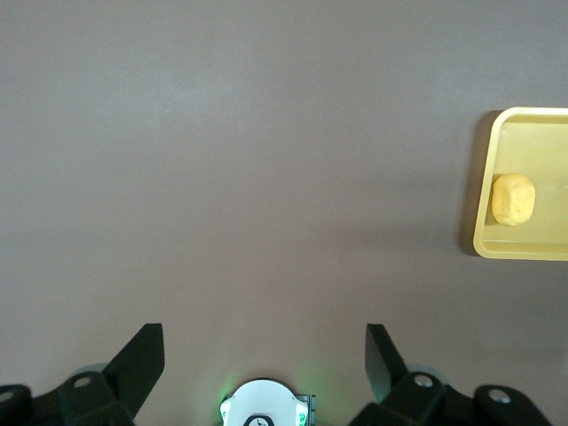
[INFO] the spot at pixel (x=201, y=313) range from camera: 67.9 cm
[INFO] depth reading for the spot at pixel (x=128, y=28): 55.7 cm
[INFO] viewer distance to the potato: 56.9 cm
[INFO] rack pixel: Not in this picture
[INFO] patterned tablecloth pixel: Not in frame
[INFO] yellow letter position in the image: Yellow letter not found
